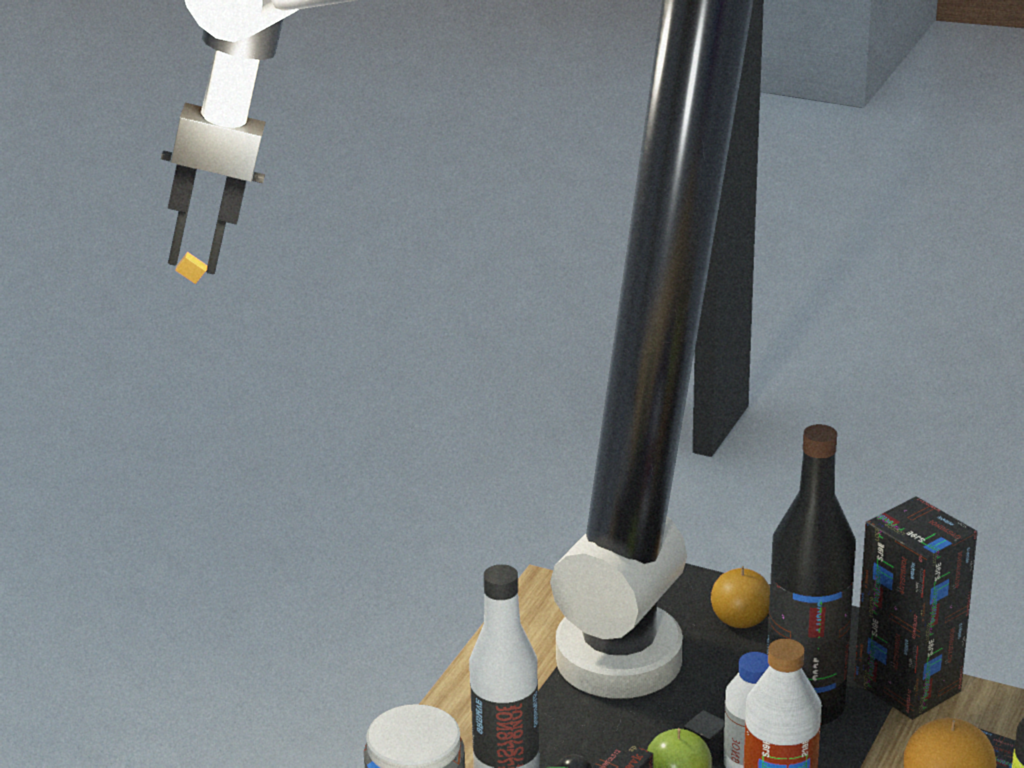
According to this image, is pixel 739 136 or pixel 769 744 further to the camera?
pixel 739 136

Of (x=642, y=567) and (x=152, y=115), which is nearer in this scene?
(x=642, y=567)

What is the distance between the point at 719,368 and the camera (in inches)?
139.02

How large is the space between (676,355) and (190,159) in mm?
543

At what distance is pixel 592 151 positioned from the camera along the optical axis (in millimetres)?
4651

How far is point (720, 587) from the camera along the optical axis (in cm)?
217.8

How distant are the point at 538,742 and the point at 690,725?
0.148m

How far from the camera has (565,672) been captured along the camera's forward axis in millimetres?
2121

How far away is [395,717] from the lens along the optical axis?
1900 mm

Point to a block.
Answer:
[191,268]

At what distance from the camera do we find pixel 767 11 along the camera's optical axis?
4801 mm

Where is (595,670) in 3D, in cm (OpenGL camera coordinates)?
(8.0, -27.3, -209.1)

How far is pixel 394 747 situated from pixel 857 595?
152.2cm

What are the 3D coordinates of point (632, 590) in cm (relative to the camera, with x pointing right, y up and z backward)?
(11.2, -19.1, -203.1)

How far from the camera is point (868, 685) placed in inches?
82.75

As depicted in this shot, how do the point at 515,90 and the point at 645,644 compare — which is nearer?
the point at 645,644

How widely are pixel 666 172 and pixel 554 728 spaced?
0.566 metres

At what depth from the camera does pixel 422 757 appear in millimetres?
1854
